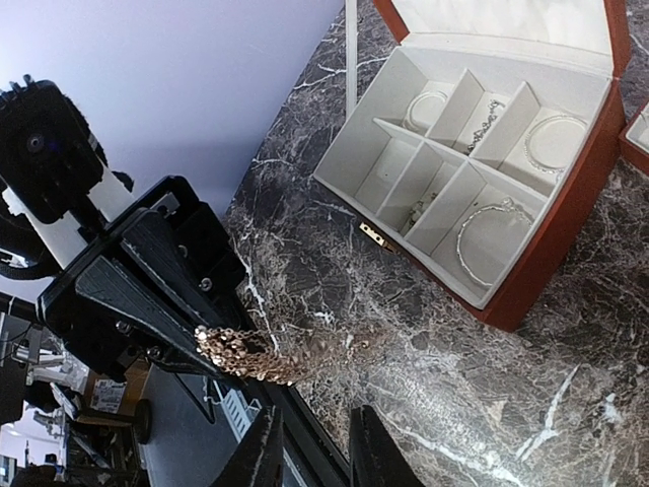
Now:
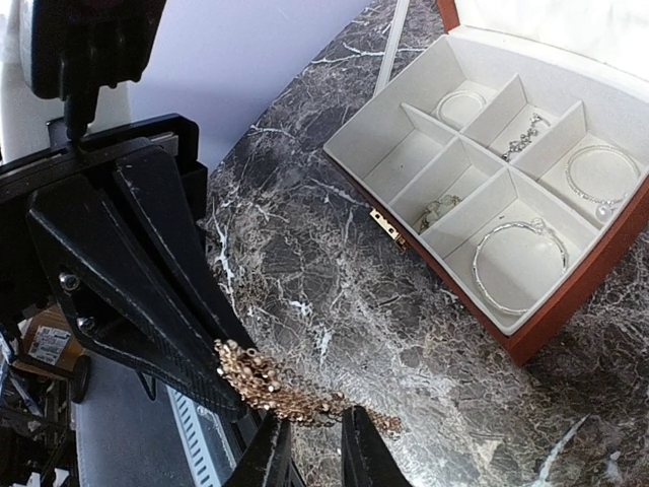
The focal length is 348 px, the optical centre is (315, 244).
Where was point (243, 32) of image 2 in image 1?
[225, 75]
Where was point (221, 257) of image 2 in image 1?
[250, 285]
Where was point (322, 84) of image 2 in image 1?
[307, 109]
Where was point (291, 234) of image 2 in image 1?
[305, 254]
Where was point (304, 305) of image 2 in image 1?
[327, 314]
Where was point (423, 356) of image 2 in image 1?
[430, 338]
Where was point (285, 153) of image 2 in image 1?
[287, 181]
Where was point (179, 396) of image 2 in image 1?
[236, 415]
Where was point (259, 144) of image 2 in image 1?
[262, 176]
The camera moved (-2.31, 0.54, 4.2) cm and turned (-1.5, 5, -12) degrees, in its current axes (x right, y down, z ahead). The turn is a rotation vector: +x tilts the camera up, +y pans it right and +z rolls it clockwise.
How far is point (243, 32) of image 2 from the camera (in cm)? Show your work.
In image 1: (225, 75)
Lens distortion: too large to triangulate
Depth by eye ≈ 54.2 cm
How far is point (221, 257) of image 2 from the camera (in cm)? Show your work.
In image 1: (250, 285)
Lens distortion: small
Corrected for the turn = (250, 285) rotated by (1.5, -5, 12) degrees = (212, 259)
Shift in x = 212 − 221 = -9 px, too small to triangulate
Depth by eye ≈ 44.4 cm
